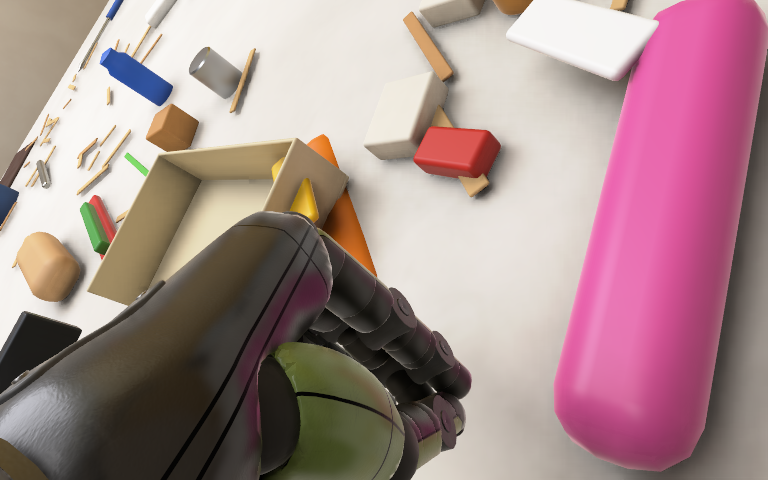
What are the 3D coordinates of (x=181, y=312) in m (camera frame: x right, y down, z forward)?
(-0.037, 0.013, 0.093)

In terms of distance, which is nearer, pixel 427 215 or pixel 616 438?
pixel 616 438

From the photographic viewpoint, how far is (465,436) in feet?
0.862

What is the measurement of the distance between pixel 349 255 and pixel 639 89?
0.547ft

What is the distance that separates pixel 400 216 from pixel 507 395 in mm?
153

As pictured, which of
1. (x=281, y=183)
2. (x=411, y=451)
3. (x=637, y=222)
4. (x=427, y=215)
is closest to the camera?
(x=411, y=451)

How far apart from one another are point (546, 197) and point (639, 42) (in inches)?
3.55

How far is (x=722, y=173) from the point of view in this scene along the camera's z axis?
0.202 metres

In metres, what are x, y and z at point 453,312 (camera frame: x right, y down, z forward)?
(0.041, 0.043, 0.301)

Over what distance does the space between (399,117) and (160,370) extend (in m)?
0.321

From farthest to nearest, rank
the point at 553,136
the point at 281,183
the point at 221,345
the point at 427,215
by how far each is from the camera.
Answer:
the point at 281,183, the point at 427,215, the point at 553,136, the point at 221,345

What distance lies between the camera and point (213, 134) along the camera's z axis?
2.169 feet

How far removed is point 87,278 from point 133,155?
0.227 meters

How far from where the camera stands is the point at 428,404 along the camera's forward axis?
16.0 centimetres

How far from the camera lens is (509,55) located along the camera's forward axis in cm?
36.5

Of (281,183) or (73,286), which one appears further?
(73,286)

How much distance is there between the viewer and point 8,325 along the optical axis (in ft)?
2.924

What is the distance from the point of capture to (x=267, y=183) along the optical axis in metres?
0.495

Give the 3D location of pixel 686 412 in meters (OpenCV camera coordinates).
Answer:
(0.105, 0.060, 0.177)

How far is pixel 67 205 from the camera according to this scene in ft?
3.233

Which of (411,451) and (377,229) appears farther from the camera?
(377,229)

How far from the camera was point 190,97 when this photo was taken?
0.787 metres

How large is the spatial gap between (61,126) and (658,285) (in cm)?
158.7
